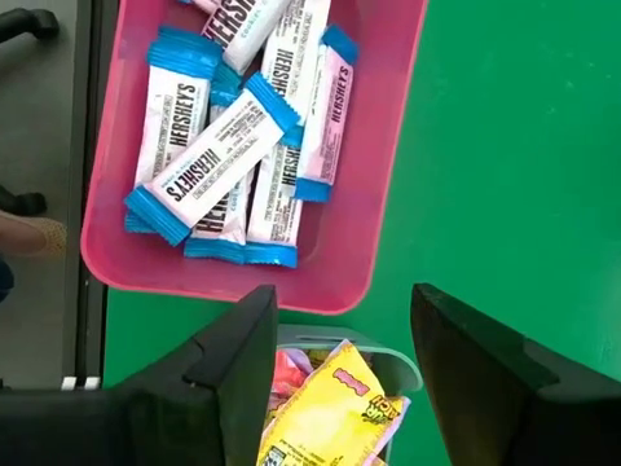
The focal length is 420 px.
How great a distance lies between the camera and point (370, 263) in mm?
197

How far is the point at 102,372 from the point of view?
9.58 inches

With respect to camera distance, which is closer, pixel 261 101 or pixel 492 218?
pixel 261 101

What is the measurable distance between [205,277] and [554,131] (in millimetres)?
257

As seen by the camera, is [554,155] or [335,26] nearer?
[335,26]

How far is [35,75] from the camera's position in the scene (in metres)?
0.94

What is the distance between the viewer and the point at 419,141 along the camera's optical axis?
270mm

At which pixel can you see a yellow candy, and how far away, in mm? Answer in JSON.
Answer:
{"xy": [330, 414], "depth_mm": 209}

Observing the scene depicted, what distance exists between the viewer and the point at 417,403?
11.57 inches

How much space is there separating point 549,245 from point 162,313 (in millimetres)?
270

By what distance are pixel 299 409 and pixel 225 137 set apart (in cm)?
13.7

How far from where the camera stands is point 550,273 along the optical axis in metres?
0.31

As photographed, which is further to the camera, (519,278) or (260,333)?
(519,278)

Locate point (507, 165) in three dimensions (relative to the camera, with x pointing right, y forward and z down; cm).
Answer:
(13.6, 28.7, -4.7)

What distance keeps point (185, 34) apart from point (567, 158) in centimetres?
26.7

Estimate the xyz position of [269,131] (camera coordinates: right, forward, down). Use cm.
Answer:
(-2.1, 22.0, -5.3)

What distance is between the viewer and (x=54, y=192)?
972 mm

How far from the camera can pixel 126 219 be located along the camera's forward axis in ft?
0.69
